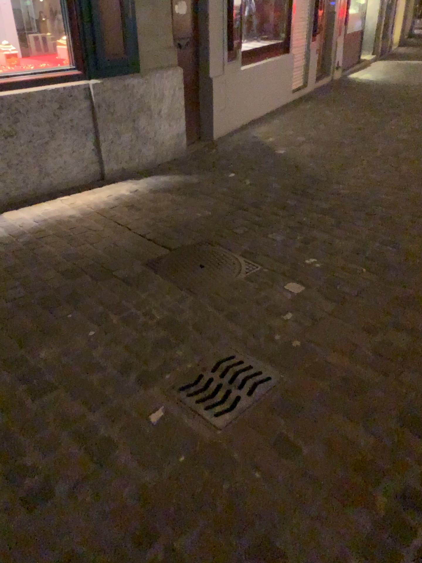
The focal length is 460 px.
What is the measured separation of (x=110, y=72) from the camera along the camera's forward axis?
369 cm

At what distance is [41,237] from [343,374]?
212 centimetres

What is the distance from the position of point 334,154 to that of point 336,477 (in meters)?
3.90

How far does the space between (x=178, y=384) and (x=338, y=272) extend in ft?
4.16

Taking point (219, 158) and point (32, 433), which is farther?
point (219, 158)

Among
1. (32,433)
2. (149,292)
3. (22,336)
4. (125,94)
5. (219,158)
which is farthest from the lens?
(219,158)

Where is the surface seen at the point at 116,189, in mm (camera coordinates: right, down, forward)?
(-782, -720, 3840)

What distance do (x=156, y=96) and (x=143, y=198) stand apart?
108cm

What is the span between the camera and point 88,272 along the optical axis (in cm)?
262

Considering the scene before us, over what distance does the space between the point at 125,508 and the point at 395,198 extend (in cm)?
318

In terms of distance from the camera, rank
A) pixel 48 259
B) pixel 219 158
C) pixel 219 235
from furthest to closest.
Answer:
1. pixel 219 158
2. pixel 219 235
3. pixel 48 259

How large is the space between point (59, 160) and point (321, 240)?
2125 mm

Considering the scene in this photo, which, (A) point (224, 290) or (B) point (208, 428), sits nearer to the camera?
(B) point (208, 428)

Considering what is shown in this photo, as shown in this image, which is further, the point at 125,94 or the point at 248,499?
the point at 125,94

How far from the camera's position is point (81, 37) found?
3.45 meters

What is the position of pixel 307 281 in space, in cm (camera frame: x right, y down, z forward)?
(55, 3, 257)

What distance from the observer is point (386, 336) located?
6.90 feet

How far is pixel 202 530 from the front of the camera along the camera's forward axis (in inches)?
51.3

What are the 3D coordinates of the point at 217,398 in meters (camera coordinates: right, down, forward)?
(0.03, 0.48, 1.79)

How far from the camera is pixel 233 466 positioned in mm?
1502

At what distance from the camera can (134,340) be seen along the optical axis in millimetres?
2090

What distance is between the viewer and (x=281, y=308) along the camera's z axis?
2346mm

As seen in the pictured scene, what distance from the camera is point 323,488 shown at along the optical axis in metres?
1.42
